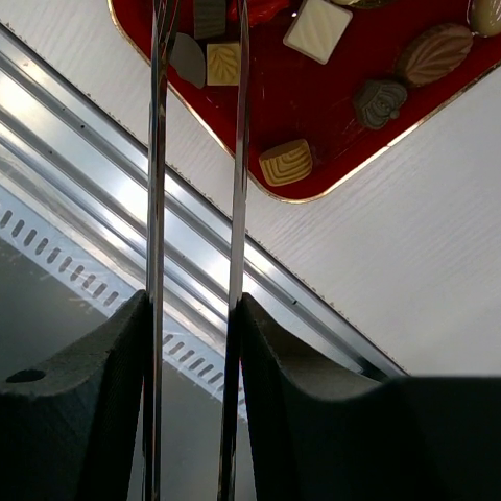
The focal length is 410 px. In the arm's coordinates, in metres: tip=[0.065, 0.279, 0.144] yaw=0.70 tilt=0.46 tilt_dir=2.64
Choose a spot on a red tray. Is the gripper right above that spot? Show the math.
Red tray: pixel (300, 96)
Going straight down, the gripper lands at: (232, 191)
Offset right in the image ≈ 0.037 m
Offset up in the image ≈ 0.060 m
Image right, in the arm's axes = (cos(yaw), sin(yaw)) = (cos(0.70), sin(0.70)) = (0.765, 0.644)
Image up, in the arm's axes = (-sin(yaw), cos(yaw)) = (-0.644, 0.765)
Move = offset right * image right + offset up * image up = 0.037 * (0.765, 0.644) + 0.060 * (-0.644, 0.765) = (-0.010, 0.070) m
New position = tip + move = (0.065, 0.279) + (-0.010, 0.070) = (0.055, 0.349) m
Distance to move = sqrt((-0.010)^2 + 0.070^2) = 0.071 m
Lined up (within 0.02 m)? 0.071 >= 0.02, so no
